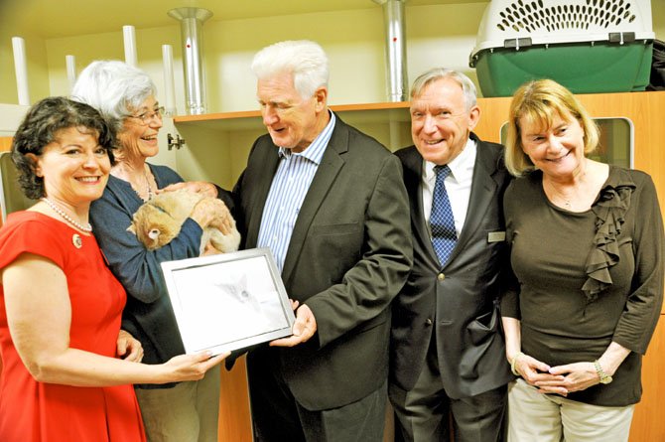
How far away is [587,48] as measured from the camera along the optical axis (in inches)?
64.2

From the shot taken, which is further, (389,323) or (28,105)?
(28,105)

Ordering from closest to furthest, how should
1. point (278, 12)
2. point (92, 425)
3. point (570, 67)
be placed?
1. point (92, 425)
2. point (570, 67)
3. point (278, 12)

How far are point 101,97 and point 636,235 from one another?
1415mm

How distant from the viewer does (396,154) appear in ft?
5.48

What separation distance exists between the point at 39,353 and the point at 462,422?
1220 millimetres

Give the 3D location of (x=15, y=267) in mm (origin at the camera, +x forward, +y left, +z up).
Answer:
(887, 601, -88)

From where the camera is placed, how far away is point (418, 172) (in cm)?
154

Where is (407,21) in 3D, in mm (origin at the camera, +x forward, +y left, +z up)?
(2191, -351, 935)

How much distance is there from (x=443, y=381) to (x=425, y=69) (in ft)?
4.71

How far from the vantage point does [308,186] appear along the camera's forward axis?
135 cm

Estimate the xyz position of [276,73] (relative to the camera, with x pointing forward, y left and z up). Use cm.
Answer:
(128, 15, 40)

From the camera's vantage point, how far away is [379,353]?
1.38 metres

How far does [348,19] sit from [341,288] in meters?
1.49

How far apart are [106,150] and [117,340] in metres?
0.45

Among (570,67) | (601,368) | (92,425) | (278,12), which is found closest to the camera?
(92,425)

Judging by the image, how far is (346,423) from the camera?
1312 millimetres

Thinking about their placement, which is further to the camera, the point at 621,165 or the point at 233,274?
the point at 621,165

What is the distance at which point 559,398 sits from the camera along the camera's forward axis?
134cm

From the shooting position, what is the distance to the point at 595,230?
124 centimetres

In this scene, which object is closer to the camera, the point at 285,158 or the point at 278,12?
the point at 285,158

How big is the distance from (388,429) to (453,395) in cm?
60

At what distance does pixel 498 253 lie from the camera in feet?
4.79
